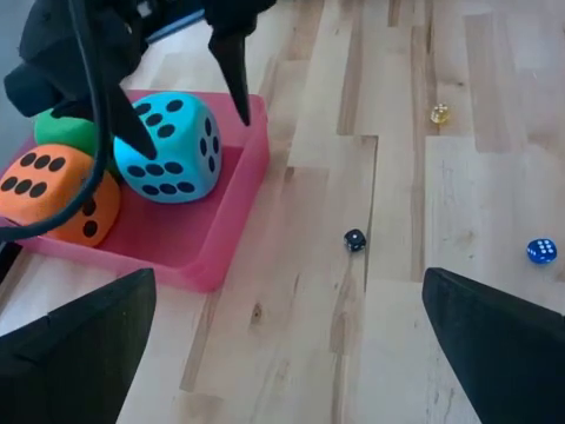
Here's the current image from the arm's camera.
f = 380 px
* **the green die at (65, 127) observed depth:** 36.0cm.
* **d(the teal die at (172, 148), the orange-red die at (60, 193)):** 10.6cm.
* **the green die at (65, 127) ↔ pixel (373, 20) distance:** 39.5cm.
* **estimated depth of pixel (529, 280):** 29.1cm.
* **distance between pixel (391, 92) and pixel (250, 303):** 27.3cm.
* **pixel (283, 269) ↔ pixel (357, 346) distance:** 8.7cm.
* **closer one (the orange-red die at (60, 193), pixel (391, 92)):** The orange-red die at (60, 193).
* **camera range to the teal die at (172, 148):** 32.3cm.
